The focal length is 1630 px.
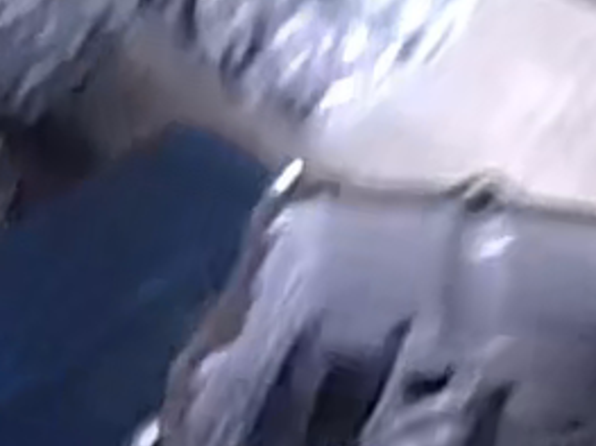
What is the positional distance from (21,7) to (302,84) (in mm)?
192

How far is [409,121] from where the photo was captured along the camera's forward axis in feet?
3.639

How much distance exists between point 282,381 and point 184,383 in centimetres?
8.2

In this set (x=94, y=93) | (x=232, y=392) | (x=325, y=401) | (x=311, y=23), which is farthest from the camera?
(x=94, y=93)

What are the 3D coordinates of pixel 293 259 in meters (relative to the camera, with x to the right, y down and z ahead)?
(-0.002, 0.014, 0.648)

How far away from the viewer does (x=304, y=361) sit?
700 mm

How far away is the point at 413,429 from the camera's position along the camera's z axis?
66.4cm

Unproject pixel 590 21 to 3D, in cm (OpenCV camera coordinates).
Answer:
(19.7, -13.6, 110.7)

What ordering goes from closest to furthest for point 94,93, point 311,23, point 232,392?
1. point 232,392
2. point 311,23
3. point 94,93

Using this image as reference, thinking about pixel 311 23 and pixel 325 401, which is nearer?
pixel 325 401

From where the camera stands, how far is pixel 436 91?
1.110m

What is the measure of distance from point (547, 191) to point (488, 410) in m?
0.446

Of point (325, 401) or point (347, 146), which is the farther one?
point (347, 146)

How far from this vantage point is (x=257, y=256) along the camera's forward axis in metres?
0.634

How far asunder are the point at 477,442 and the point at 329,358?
0.076 metres

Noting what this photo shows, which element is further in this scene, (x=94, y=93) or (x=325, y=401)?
(x=94, y=93)

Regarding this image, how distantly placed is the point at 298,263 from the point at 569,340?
118mm

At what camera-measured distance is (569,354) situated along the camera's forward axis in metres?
0.669

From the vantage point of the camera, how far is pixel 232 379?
0.617 m

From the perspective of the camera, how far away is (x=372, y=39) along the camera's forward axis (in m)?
1.106

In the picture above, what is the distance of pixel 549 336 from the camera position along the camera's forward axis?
67.4 centimetres

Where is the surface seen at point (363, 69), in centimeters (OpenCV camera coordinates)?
(4.4, -10.4, 110.6)

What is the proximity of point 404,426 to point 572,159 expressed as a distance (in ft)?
1.552
